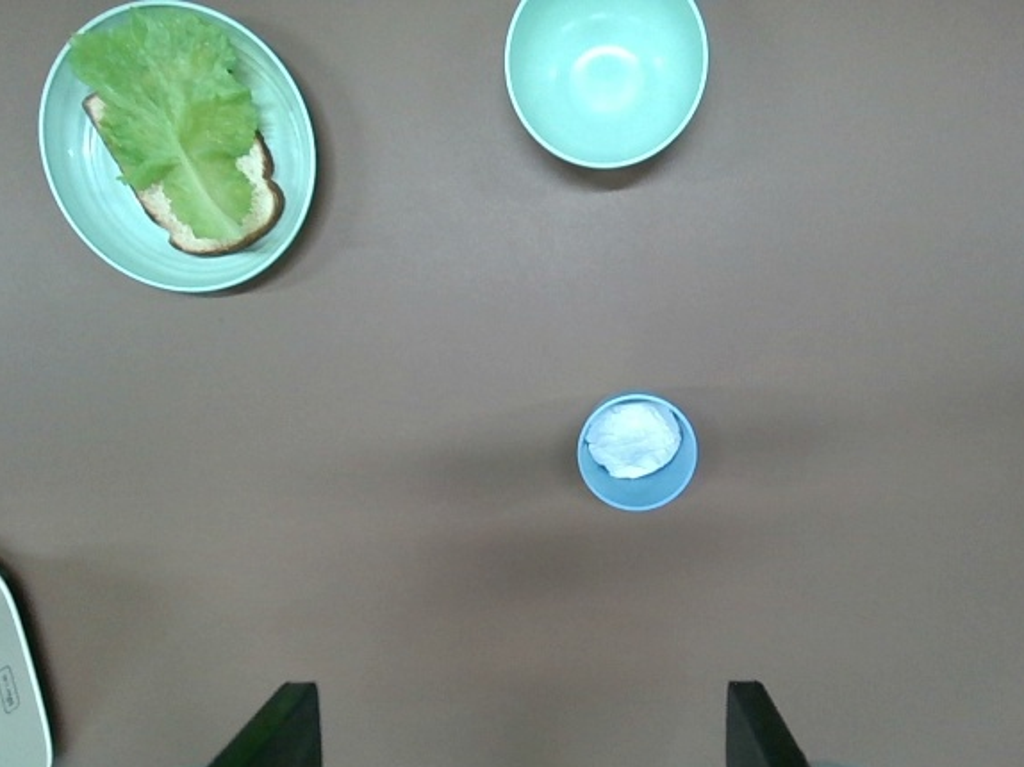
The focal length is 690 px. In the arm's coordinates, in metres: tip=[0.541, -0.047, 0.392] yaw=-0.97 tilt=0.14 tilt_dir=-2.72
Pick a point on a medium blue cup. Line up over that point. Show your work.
Medium blue cup: pixel (628, 494)
Where the gripper would land: (567, 402)
Error right in the image ≈ 0.047 m
Error up in the image ≈ -0.071 m
Image right, in the arm's axes = (cos(yaw), sin(yaw)) = (cos(-0.97), sin(-0.97)) = (0.565, -0.825)
Image up, in the arm's axes = (-sin(yaw), cos(yaw)) = (0.825, 0.565)
Move = error right · image right + error up · image up = 0.047 · (0.565, -0.825) + (-0.071) · (0.825, 0.565) = (-0.032, -0.079) m
New position = tip + move = (0.541, -0.047) + (-0.032, -0.079) = (0.509, -0.126) m
Distance to move = √((-0.032)² + (-0.079)²) = 0.085 m
Lined up before moving (within 0.02 m)? 0.085 ≥ 0.02, so no
